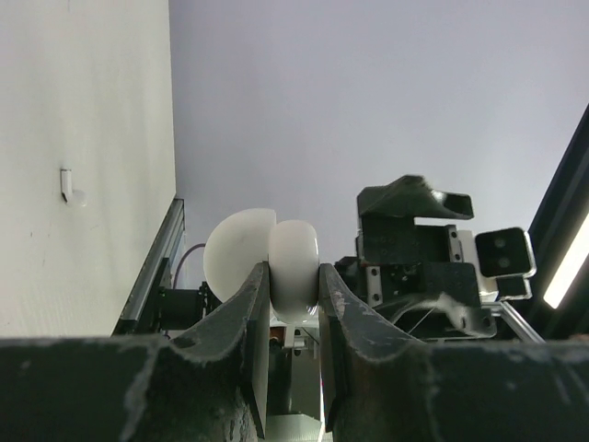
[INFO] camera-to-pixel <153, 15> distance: 483mm
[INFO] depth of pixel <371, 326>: 82mm
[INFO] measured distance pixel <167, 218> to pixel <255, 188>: 207mm
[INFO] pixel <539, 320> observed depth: 2206mm
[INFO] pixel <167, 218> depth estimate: 709mm
